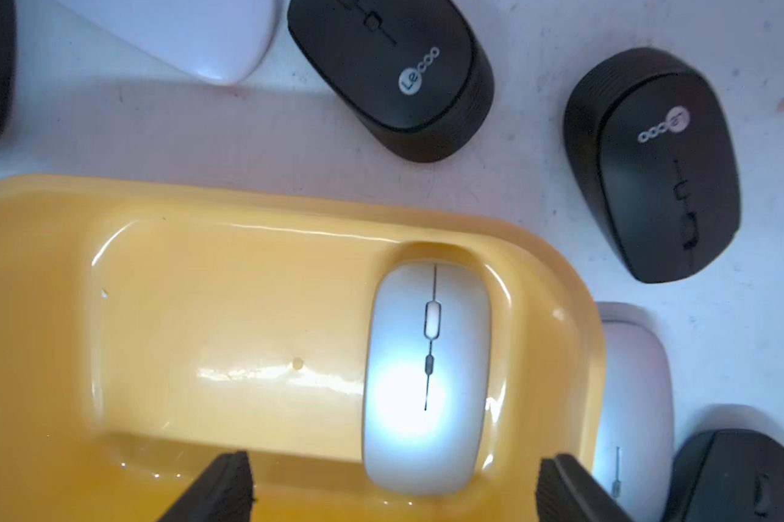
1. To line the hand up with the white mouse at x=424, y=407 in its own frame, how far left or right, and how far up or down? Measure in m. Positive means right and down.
0.008, 0.058
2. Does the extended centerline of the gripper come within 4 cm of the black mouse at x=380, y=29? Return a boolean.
false
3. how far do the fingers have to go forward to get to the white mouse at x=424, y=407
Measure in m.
0.074
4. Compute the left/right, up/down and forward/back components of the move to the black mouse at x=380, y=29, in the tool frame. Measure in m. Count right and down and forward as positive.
-0.012, -0.087, 0.121
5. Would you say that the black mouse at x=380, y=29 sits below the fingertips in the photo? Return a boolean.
false
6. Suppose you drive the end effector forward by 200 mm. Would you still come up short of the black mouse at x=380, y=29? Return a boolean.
false
